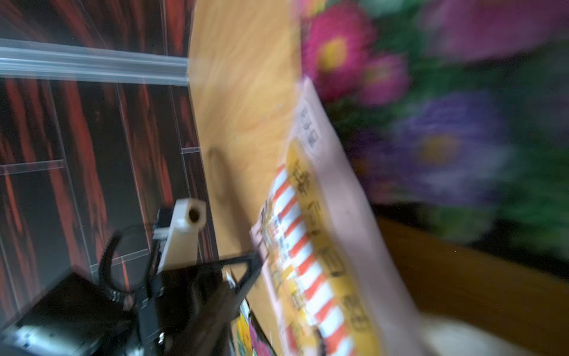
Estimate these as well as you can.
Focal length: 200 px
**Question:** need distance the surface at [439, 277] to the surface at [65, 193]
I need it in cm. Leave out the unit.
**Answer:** 64.8

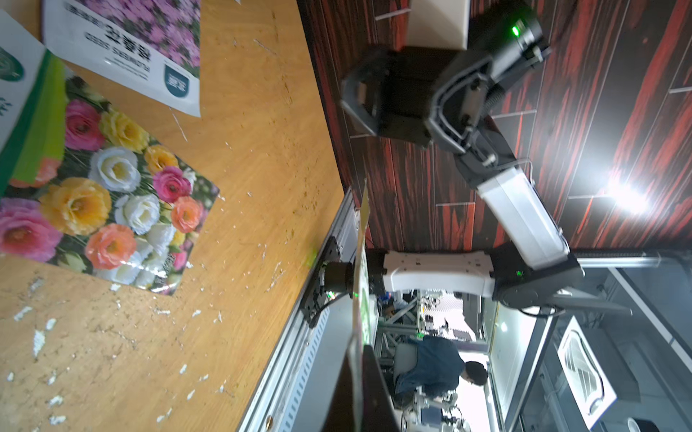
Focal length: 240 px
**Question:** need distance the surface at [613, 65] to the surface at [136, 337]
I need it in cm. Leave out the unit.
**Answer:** 83.7

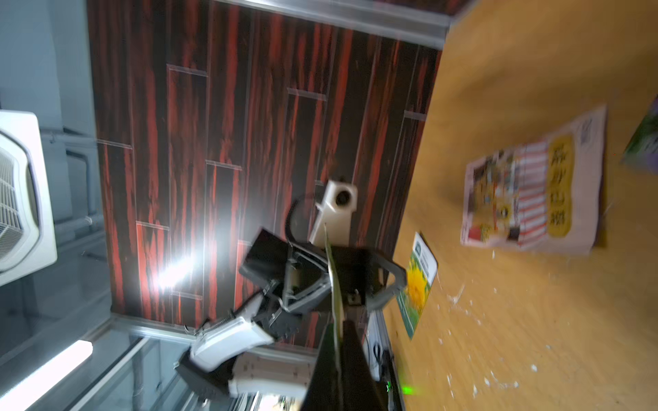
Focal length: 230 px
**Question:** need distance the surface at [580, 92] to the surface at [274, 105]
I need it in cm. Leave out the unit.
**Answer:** 61.9

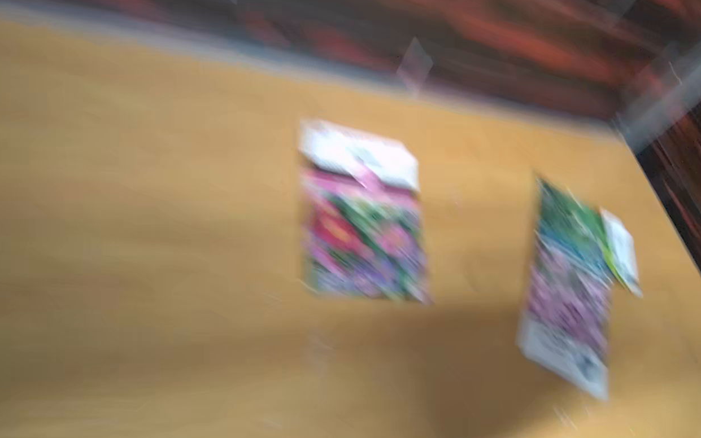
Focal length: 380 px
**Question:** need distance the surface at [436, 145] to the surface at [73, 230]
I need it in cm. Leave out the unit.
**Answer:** 34.6

